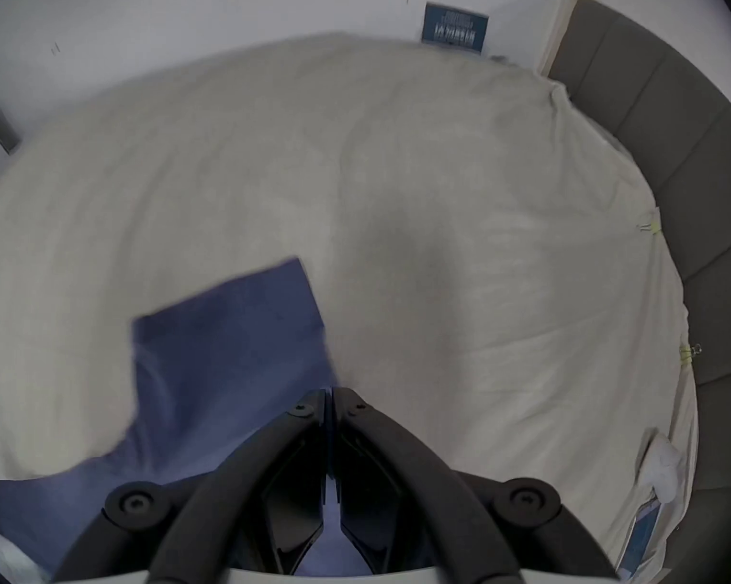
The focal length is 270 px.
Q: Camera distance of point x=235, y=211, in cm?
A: 23.9 centimetres
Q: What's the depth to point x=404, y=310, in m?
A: 0.217 metres
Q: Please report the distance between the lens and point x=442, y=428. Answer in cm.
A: 18.8 centimetres
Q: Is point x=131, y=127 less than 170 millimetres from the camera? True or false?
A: false
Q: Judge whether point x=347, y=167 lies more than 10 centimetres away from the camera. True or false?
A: true
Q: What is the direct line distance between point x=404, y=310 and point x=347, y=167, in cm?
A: 16.2 centimetres
